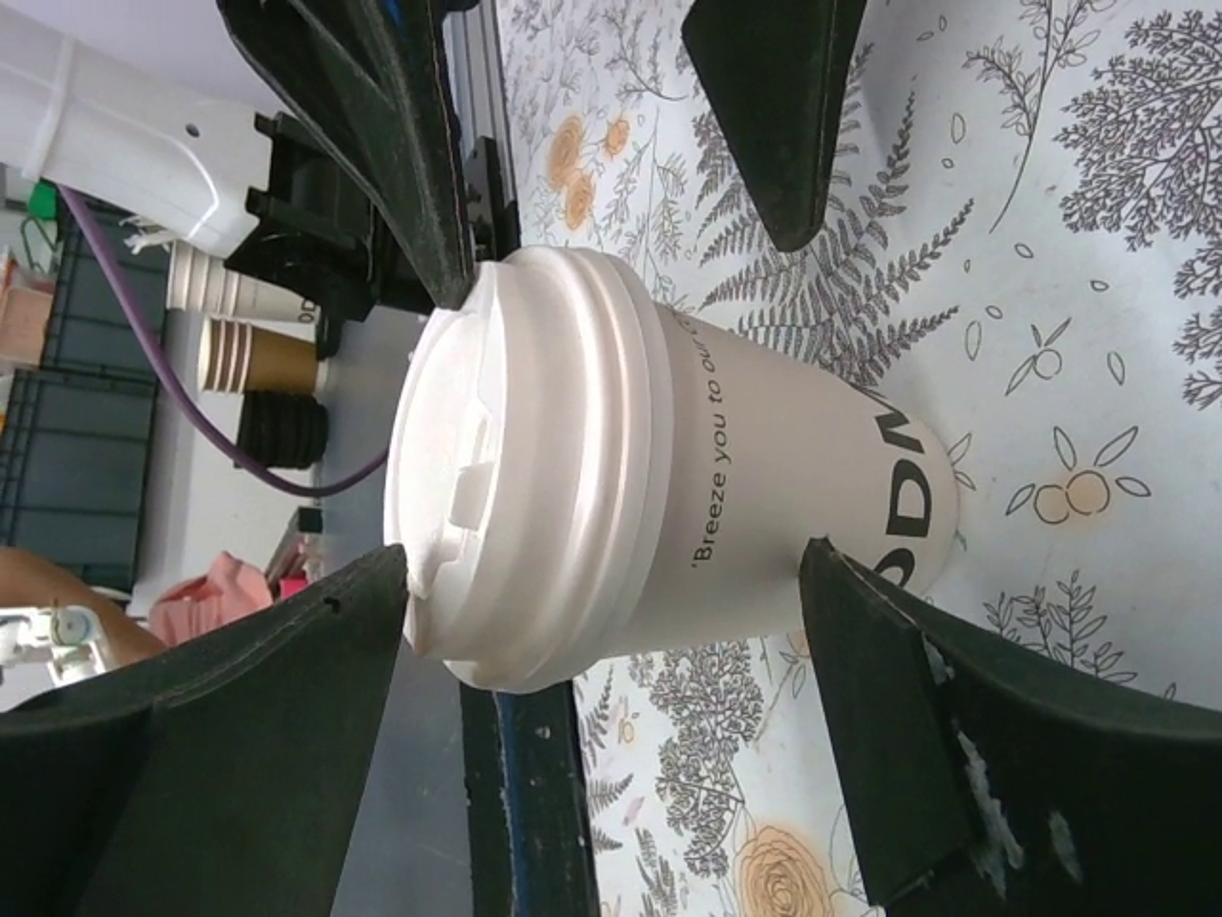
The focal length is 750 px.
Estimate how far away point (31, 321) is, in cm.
214.6
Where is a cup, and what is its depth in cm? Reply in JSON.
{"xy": [617, 476], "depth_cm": 11.6}
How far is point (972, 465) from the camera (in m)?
0.19
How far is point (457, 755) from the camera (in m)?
0.44
